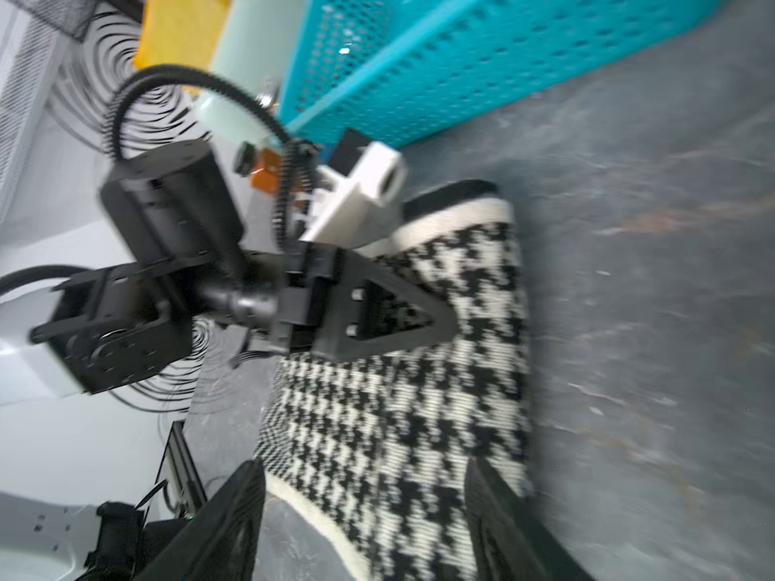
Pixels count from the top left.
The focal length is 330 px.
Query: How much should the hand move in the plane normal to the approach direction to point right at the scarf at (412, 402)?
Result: Go 2.8 cm right and 5.7 cm down.
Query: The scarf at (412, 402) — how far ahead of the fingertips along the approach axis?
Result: Around 8.5 cm to go.
